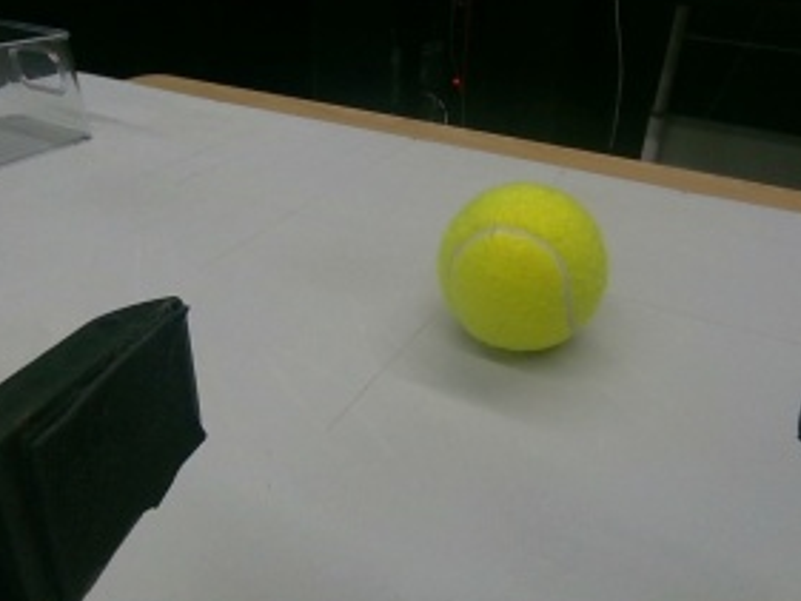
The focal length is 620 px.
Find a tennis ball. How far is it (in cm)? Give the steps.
Location: (520, 246)
Endpoints: (440, 266), (605, 266)
Apparent size = 605 - 440 = 165 px
True size ≈ 6.2 cm
Depth = focal length × true size / apparent size = 620 × 6.2 / 165 = 23.3 cm
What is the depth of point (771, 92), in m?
1.397
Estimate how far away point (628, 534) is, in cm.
18.6
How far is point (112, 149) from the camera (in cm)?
43.2
